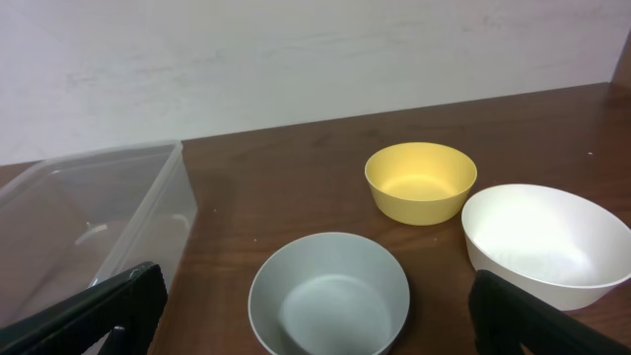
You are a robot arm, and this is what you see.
Looking at this shot, is the yellow bowl at 421,176 on the right side of the fingertips?
a. Yes b. No
Answer: a. Yes
Ignoring horizontal offset, is the container at 329,299 down or up from the yellow bowl at 421,176 in the frame?
a. down b. up
Answer: a. down
If the robot moves its gripper to the left, does the gripper head away from the container at 329,299?
a. Yes b. No
Answer: a. Yes
